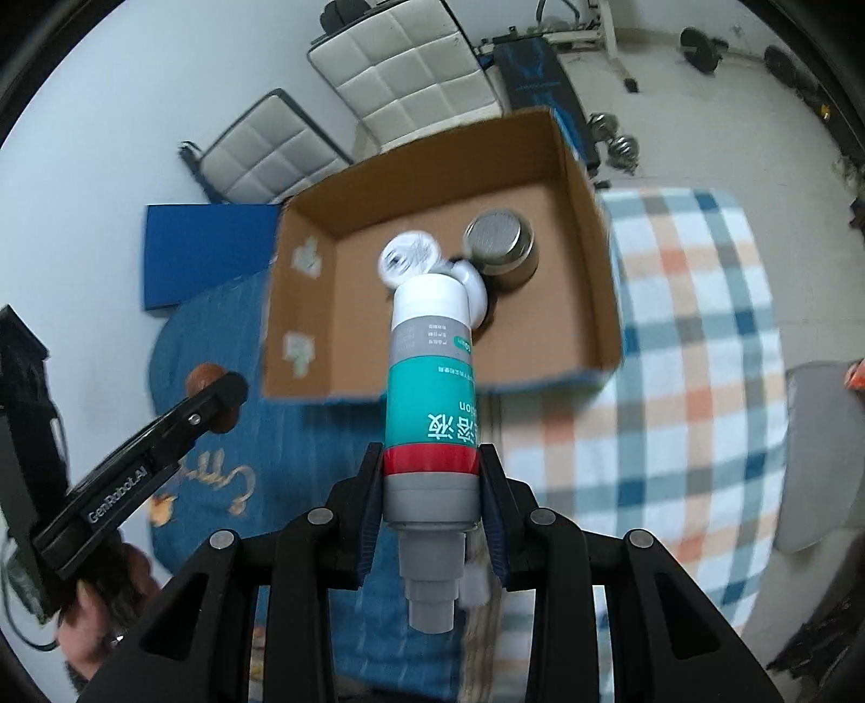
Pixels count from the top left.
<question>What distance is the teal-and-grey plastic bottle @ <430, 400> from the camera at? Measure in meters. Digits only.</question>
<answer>0.103</answer>
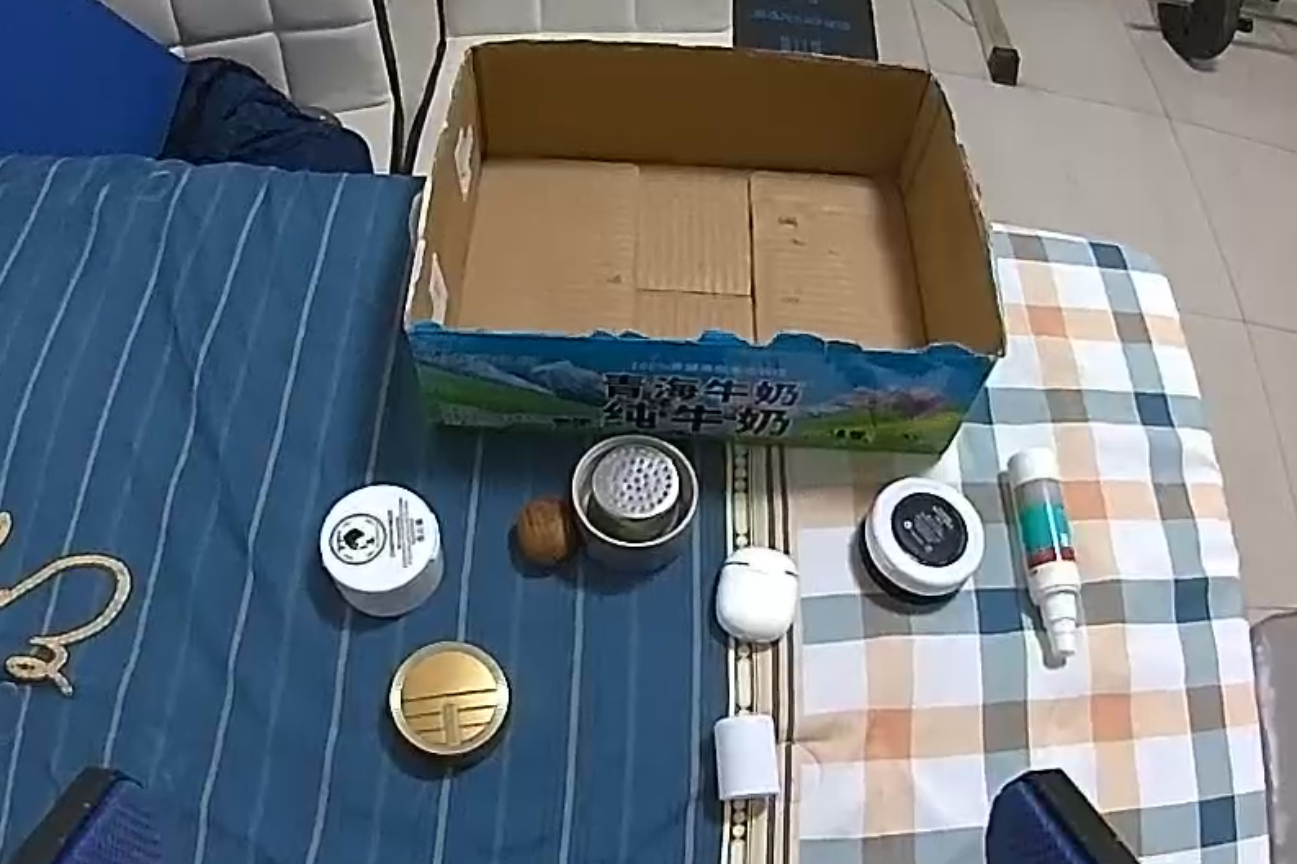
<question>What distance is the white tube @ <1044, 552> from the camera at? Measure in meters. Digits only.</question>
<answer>0.558</answer>
